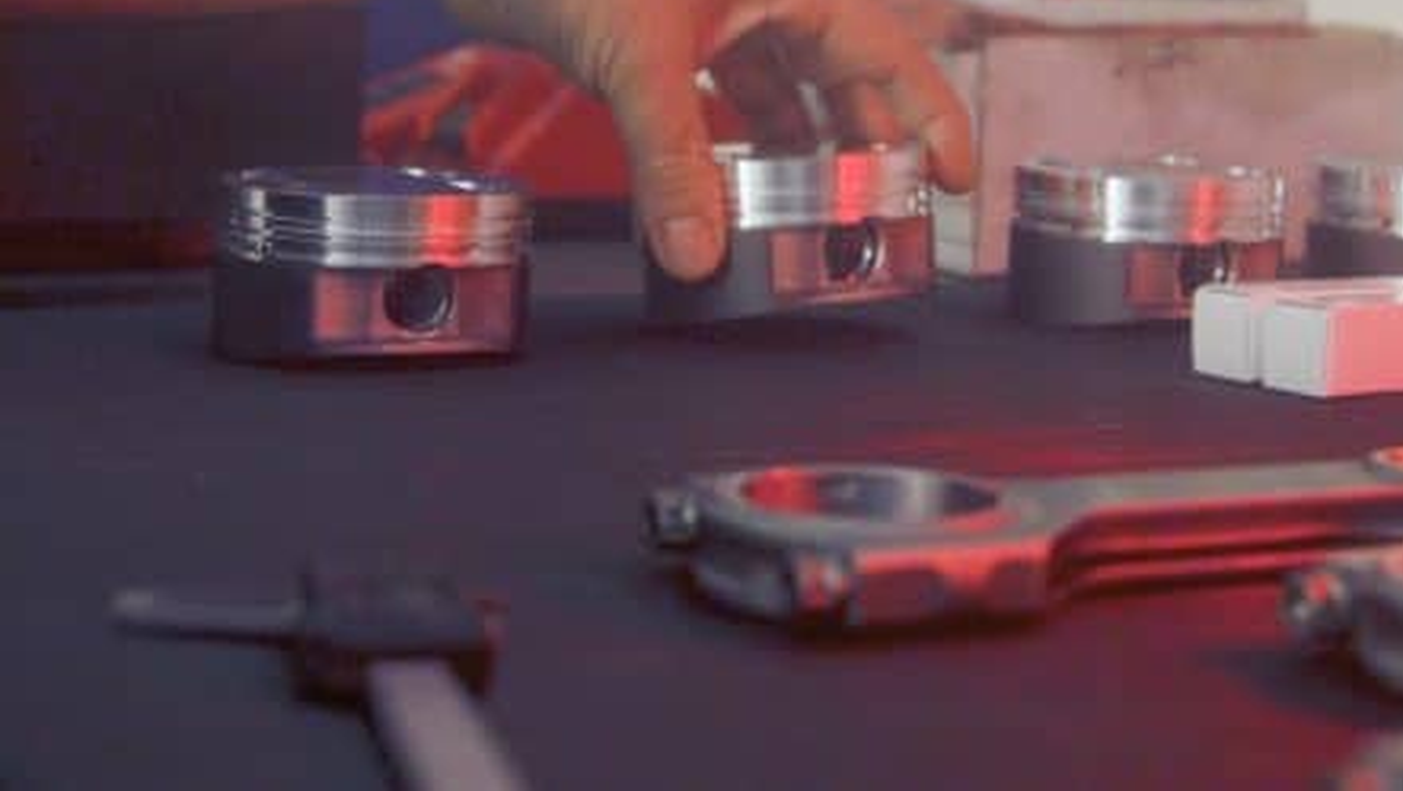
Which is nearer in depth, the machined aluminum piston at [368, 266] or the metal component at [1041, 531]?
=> the metal component
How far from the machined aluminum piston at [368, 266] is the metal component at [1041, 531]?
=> 0.34 m
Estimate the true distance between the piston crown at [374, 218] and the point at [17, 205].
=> 0.26 m
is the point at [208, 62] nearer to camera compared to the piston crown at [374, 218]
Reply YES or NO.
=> NO
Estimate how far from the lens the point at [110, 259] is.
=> 1.54 m
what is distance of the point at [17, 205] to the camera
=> 1.52 m
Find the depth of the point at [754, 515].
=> 1.02 m
